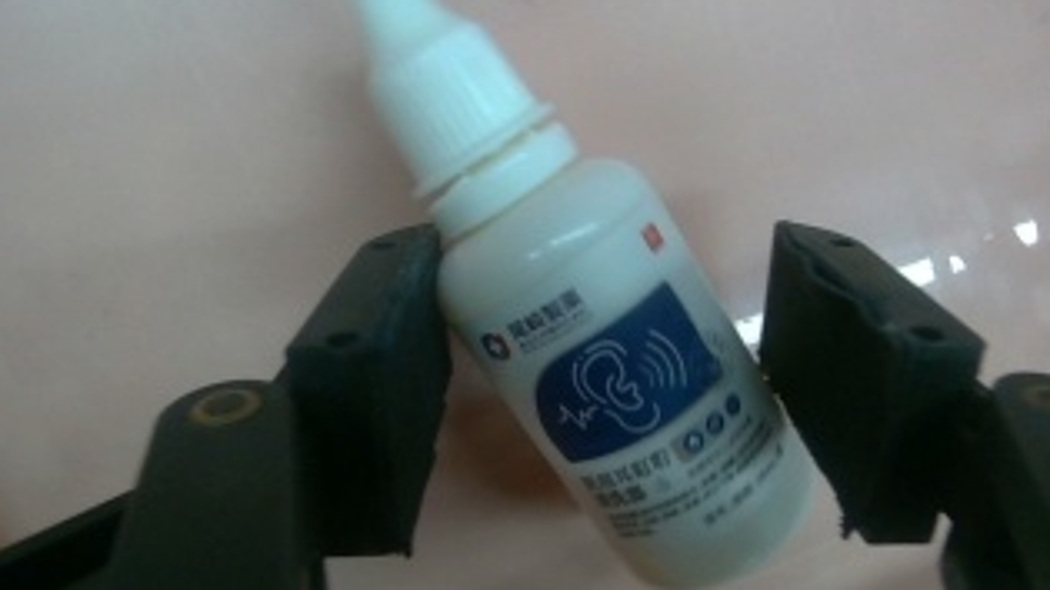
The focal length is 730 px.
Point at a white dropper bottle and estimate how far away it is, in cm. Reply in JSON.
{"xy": [591, 325], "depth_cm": 8.1}
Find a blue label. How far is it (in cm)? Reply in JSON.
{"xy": [631, 378], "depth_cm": 8.3}
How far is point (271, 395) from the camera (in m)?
0.073
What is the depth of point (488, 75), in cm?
8.1
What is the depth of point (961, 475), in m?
0.074
